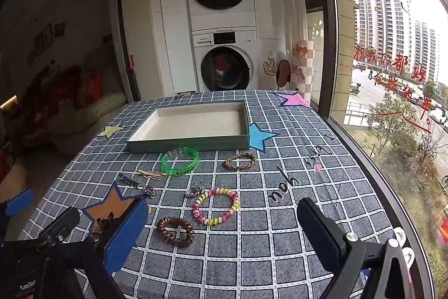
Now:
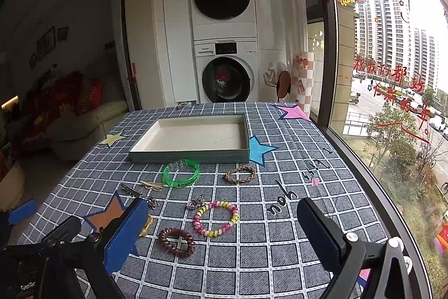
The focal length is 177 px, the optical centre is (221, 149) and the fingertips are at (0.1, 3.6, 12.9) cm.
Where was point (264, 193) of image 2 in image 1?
[265, 179]
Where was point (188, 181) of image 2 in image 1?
[187, 168]
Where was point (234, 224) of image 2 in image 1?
[235, 211]
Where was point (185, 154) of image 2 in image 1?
[184, 141]
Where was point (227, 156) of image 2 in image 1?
[226, 143]
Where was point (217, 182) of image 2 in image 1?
[217, 169]
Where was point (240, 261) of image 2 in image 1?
[242, 250]
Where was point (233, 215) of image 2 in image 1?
[233, 202]
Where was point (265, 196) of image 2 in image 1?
[267, 183]
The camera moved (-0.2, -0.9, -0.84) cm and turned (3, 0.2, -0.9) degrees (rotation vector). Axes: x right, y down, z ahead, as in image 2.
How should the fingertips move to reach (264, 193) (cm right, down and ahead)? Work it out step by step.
Same point in image 1: (265, 179)
Lens distortion: small
Corrected for the turn = (265, 179) rotated by (-3, -0.2, 0.9) degrees = (264, 189)
Shift in y = 189 − 193 = -4 px, too small to triangulate
Estimated depth ≈ 30.1 cm
Right of the camera ≈ 7.7 cm
Down from the camera ≈ 7.8 cm
From the fingertips = (right, down, depth) − fingertips = (7.7, 7.8, 30.1) − (0.1, 3.6, 12.9) = (7.6, 4.2, 17.2) cm
Would the fingertips close on that exact spot? no
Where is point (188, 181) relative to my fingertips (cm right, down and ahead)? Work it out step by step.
Same point in image 1: (187, 168)
Lens distortion: small
Corrected for the turn = (187, 168) rotated by (-3, -0.2, 0.9) degrees = (186, 177)
Shift in y = 177 − 181 = -4 px, too small to triangulate
Estimated depth ≈ 32.7 cm
Right of the camera = (x − centre x) × depth / focal length = (188 − 221) × 32.7 / 177 = -6.1 cm
Down from the camera = (y − centre y) × depth / focal length = (181 − 149) × 32.7 / 177 = 5.9 cm
From the fingertips = (right, down, depth) − fingertips = (-6.1, 5.9, 32.7) − (0.1, 3.6, 12.9) = (-6.2, 2.3, 19.8) cm
Would the fingertips close on that exact spot? no
